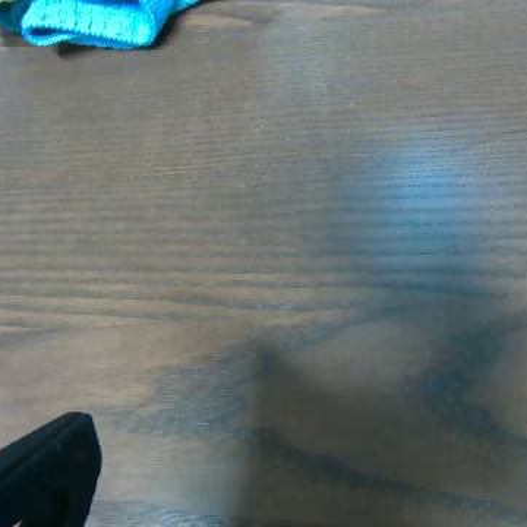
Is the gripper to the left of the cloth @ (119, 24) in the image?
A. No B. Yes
A. No
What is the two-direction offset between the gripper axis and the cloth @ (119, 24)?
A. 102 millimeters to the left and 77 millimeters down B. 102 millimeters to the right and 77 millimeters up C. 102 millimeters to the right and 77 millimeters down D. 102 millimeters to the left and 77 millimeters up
D. 102 millimeters to the left and 77 millimeters up
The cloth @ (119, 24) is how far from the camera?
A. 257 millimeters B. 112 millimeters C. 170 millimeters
A. 257 millimeters
